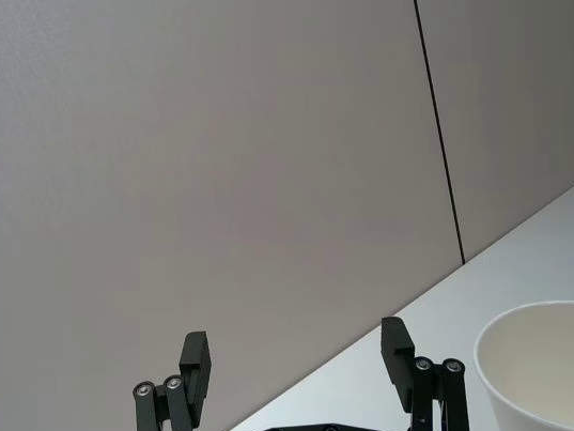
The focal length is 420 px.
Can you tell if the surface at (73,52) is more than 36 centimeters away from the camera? Nope
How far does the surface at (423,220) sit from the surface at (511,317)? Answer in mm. Around 221 millimeters.
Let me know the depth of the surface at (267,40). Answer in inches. That's 13 inches.
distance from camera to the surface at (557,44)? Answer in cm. Looks like 52 centimeters.
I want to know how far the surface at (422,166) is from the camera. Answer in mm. Maybe 436 millimeters.
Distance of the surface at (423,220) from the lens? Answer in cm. 45 centimeters or so.
